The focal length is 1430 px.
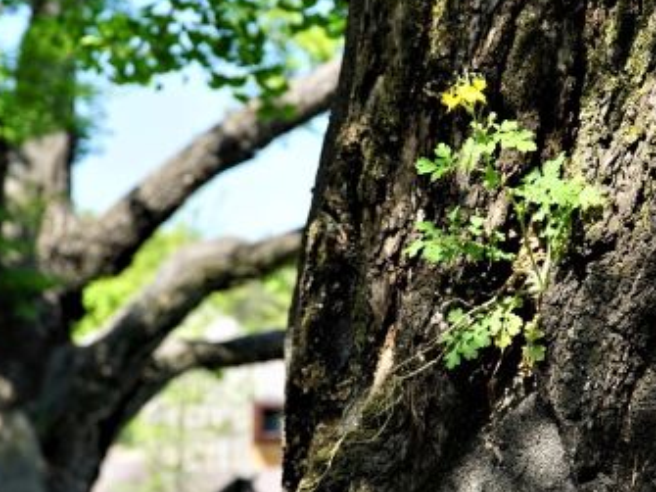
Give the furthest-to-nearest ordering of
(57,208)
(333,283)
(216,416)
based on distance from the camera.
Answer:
(216,416), (57,208), (333,283)

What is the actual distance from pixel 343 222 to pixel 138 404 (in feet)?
39.1

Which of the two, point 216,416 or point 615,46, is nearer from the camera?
point 615,46

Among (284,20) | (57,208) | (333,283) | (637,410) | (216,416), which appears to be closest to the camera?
(637,410)

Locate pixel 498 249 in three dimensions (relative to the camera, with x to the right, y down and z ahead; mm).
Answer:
(476, 11, 3988)

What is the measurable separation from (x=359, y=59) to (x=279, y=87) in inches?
211

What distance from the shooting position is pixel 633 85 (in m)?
3.84

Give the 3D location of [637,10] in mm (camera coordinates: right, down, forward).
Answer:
(845, -643, 3874)

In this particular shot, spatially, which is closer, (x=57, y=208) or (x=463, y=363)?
(x=463, y=363)

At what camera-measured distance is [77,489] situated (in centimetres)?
1548

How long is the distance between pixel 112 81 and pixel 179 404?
1180 inches

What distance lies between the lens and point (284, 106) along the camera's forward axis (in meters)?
12.5

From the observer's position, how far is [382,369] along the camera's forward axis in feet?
13.9

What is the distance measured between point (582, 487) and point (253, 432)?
165 ft

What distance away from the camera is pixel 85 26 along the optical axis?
30.8 ft

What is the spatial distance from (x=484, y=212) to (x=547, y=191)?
0.23 meters

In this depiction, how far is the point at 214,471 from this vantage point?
47086 millimetres

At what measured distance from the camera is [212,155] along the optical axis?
591 inches

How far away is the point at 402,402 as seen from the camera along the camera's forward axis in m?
4.09

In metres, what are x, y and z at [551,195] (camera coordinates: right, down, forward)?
(0.60, -0.14, 3.86)

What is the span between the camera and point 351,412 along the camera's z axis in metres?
4.31

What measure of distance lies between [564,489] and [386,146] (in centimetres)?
116

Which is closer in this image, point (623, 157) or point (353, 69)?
point (623, 157)
